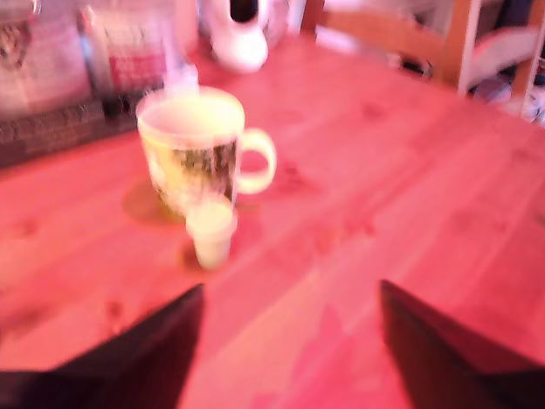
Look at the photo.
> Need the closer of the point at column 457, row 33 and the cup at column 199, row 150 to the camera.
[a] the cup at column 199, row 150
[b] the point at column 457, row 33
a
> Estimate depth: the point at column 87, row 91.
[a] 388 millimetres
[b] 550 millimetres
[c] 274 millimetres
a
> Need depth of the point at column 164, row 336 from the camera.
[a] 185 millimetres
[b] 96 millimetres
b
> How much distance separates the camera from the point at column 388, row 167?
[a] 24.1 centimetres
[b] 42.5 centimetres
b
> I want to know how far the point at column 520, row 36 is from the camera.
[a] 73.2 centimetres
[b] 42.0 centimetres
a
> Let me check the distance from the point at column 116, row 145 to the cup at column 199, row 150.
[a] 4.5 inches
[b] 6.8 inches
b
